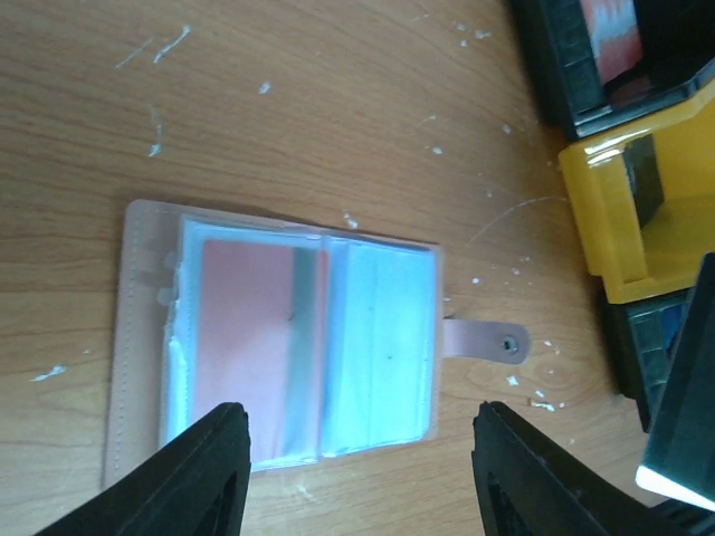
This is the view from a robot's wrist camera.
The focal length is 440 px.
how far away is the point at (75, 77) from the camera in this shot The point at (75, 77) sits about 14.4 centimeters away.
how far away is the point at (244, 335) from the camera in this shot The point at (244, 335) sits about 16.5 centimeters away.
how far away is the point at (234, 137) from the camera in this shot The point at (234, 137) sits about 17.6 centimeters away.
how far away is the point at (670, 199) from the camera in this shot The point at (670, 199) sits about 39.7 centimeters away.
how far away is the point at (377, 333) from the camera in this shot The point at (377, 333) sits about 20.4 centimeters away.
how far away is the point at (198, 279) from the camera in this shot The point at (198, 279) sits about 15.6 centimeters away.
